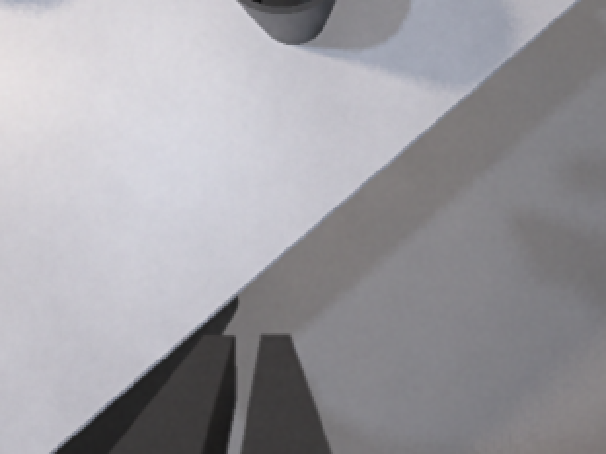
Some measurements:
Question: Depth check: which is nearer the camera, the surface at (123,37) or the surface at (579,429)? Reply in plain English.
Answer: The surface at (123,37) is the nearer one.

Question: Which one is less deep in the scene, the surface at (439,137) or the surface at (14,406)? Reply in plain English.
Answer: The surface at (14,406) is closer.

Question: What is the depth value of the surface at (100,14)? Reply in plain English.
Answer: Estimated at 12.5 inches.

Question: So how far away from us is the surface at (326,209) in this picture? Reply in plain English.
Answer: 12.9 inches, roughly.

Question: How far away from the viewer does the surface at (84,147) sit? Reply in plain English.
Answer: 12.9 inches or so.

